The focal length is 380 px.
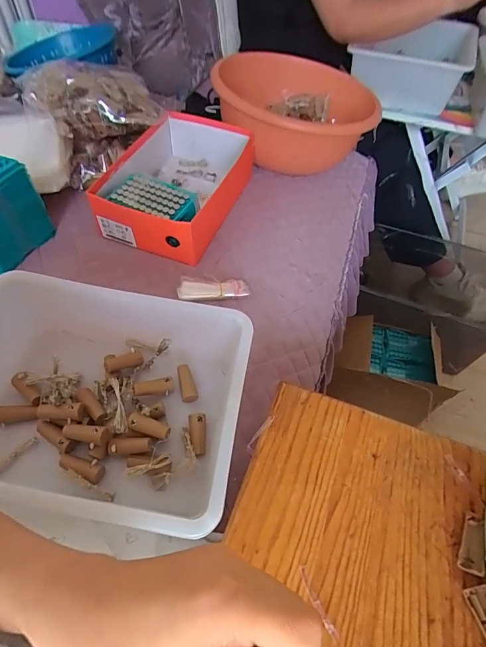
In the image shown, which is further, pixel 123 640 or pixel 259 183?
pixel 259 183

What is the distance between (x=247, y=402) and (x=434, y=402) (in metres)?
0.56

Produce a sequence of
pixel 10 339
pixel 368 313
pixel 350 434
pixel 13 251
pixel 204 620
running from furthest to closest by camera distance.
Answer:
pixel 368 313 > pixel 13 251 > pixel 10 339 > pixel 350 434 > pixel 204 620

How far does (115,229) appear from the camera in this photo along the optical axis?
65.2cm

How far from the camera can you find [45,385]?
479 millimetres

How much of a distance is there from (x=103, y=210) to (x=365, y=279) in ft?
2.30

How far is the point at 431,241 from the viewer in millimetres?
1048

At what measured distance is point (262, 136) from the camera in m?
0.69

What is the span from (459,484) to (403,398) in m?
0.47

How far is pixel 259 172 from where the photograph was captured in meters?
0.80

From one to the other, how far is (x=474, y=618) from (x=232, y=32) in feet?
3.95

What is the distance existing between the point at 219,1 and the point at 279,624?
114.8cm

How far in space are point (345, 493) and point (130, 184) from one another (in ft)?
1.90

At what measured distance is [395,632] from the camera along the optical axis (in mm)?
302

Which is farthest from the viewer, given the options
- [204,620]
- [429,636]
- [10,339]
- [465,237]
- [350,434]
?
[465,237]

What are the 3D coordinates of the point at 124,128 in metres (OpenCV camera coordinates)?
(-0.224, -0.367, 0.707)

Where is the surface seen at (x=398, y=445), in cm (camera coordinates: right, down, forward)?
(16.4, 12.9, 39.6)

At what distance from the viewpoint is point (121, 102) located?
0.69m

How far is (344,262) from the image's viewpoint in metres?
0.70

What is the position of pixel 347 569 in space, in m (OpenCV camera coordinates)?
(0.091, 0.215, 0.328)

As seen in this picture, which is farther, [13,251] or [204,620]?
[13,251]

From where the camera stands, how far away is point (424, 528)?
1.148 feet

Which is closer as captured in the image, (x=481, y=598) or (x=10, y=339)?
(x=481, y=598)
